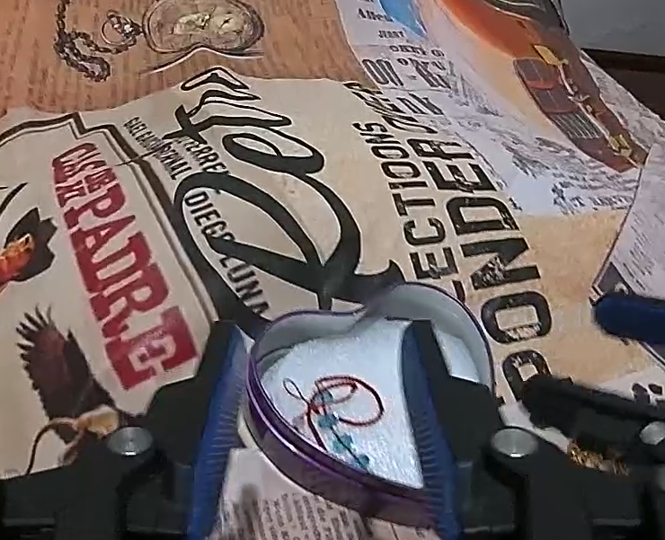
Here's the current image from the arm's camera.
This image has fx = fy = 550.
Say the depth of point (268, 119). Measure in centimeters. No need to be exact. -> 35 cm or so.
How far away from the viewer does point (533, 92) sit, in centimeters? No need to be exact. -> 56 cm, roughly.
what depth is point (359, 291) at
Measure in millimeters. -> I'd estimate 273 mm.
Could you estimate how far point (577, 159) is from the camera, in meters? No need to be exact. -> It's roughly 0.42 m from the lens.
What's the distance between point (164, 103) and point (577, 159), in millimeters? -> That's roughly 340 mm.
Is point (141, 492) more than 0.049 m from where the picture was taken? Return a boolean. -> true
